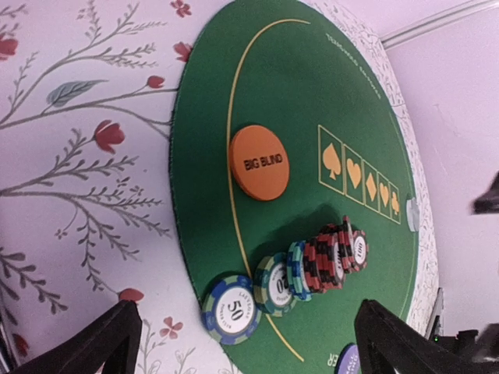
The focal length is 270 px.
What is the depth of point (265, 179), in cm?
16.5
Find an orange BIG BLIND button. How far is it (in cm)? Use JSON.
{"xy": [259, 160], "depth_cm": 16.5}
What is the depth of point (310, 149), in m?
0.213
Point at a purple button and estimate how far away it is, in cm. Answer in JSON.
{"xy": [348, 354], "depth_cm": 20.1}
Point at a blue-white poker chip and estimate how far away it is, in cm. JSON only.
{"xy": [231, 315], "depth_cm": 13.0}
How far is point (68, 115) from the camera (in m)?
0.098
